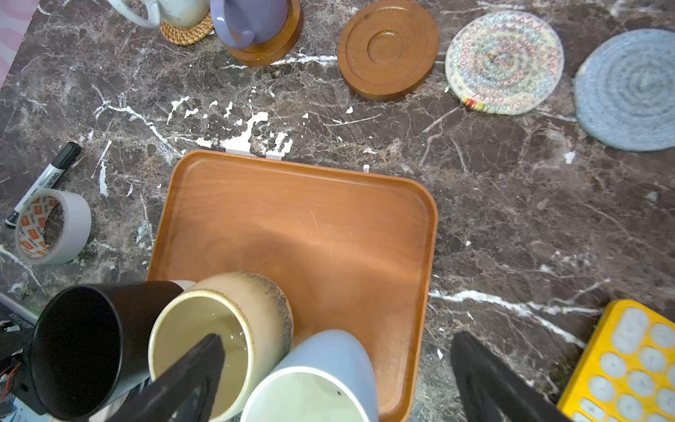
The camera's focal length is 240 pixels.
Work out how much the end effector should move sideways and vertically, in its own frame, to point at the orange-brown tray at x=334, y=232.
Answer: 0.2cm right, 4.5cm down.
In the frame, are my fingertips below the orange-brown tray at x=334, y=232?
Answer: Yes.
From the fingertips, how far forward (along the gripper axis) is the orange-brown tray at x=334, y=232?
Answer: 15.3cm.
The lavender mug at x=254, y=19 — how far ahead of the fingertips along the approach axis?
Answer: 26.2cm.
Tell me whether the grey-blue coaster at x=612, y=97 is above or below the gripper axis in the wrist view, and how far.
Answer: 7.7cm up.
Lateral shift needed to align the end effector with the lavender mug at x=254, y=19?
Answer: 8.6cm left.
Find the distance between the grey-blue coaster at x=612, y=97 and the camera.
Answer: 21.5cm.
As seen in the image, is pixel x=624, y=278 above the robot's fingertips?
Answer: Yes.
